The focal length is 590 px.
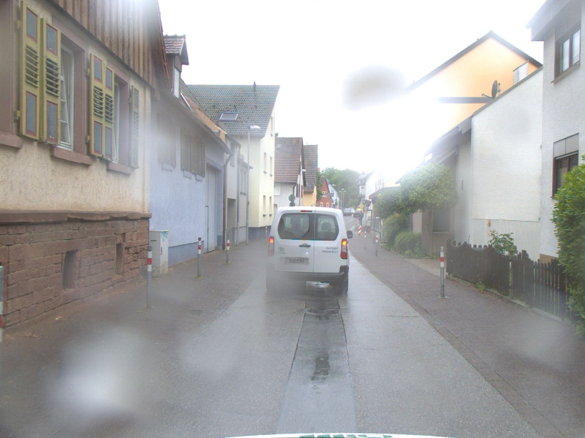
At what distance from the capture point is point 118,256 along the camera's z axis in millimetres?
10995

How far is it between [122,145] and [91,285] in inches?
123

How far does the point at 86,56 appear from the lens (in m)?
9.24

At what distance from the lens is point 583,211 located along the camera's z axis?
7.10m

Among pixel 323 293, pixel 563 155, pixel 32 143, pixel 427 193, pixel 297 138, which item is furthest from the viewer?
pixel 297 138

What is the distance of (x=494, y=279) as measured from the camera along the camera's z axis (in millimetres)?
11629

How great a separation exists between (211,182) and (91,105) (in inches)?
637

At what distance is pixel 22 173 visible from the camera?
7.15m

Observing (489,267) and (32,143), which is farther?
(489,267)

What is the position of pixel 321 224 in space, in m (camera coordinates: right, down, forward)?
(0.58, 0.11, 11.97)

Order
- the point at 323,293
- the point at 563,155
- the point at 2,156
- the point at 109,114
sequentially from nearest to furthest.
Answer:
1. the point at 2,156
2. the point at 109,114
3. the point at 323,293
4. the point at 563,155

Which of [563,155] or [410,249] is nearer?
[563,155]

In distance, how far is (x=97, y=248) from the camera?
9.65 m

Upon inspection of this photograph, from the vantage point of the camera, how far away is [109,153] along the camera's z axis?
1011cm

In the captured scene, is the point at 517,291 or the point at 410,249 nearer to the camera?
the point at 517,291

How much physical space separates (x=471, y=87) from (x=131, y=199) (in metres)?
30.5

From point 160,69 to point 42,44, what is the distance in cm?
574

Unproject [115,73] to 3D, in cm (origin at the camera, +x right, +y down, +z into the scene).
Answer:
(-307, -242, 1036)

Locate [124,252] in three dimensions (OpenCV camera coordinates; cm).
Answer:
(-315, 60, 1122)

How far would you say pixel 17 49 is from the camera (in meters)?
6.85

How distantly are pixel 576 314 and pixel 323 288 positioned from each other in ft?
17.4

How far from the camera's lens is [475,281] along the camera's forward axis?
13315 mm

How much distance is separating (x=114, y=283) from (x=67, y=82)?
342cm
